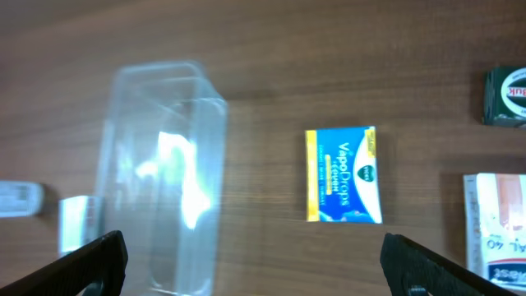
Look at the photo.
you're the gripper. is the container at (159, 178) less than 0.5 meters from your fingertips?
Yes
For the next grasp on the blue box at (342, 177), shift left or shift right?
Right
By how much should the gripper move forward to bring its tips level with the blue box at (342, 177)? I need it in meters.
0.197 meters
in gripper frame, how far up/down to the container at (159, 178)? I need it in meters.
Down 0.147 meters
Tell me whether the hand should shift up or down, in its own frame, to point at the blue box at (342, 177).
Down
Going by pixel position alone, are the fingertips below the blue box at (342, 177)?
Yes
